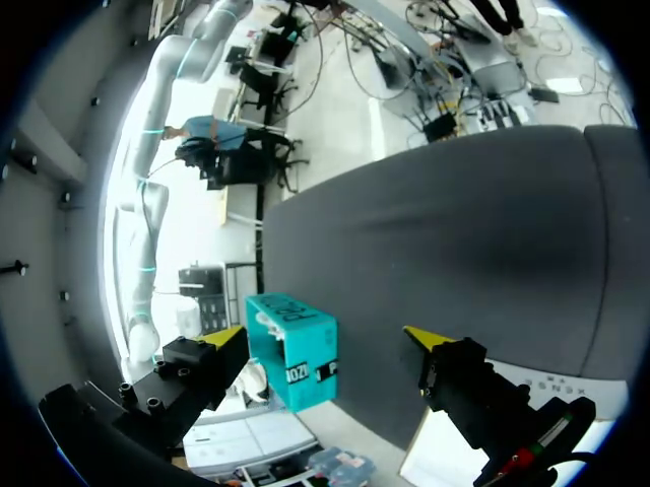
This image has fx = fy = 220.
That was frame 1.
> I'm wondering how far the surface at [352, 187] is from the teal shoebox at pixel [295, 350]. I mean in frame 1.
about 43.2 cm
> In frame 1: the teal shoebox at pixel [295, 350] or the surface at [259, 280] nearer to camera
the teal shoebox at pixel [295, 350]
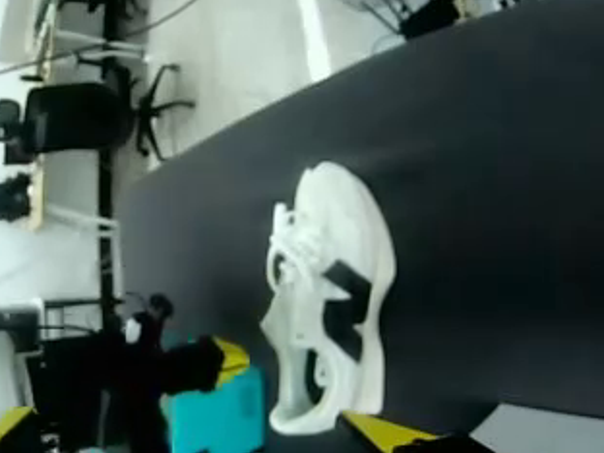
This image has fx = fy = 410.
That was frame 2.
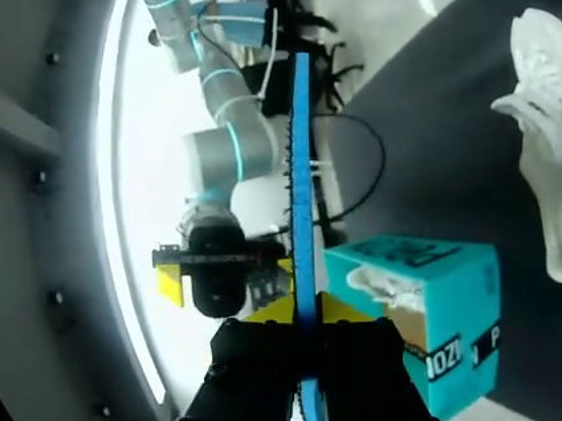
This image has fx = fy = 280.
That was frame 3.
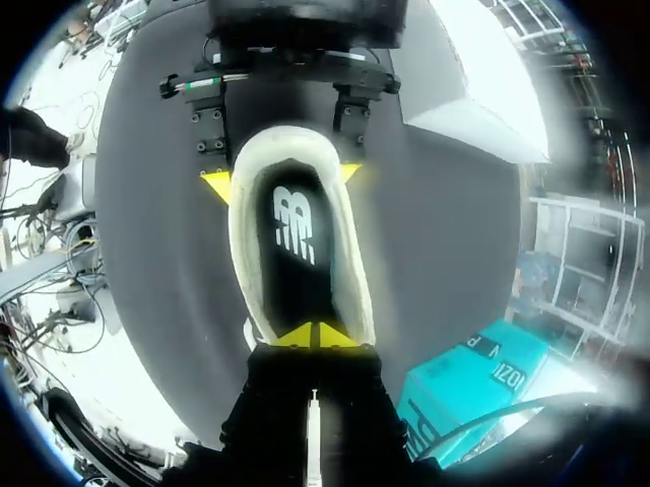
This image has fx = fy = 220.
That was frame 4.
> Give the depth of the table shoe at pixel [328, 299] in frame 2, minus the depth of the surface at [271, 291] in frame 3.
-234.4 cm
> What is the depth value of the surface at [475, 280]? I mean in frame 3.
about 31.5 cm
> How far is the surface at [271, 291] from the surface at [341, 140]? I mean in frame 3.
about 219.2 cm
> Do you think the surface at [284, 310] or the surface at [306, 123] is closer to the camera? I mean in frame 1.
the surface at [284, 310]
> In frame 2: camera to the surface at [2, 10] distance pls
about 257.7 cm
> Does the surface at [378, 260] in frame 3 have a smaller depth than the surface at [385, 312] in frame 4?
no
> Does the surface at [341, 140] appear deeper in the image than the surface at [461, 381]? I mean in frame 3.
yes
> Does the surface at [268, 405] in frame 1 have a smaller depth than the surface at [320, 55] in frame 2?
no
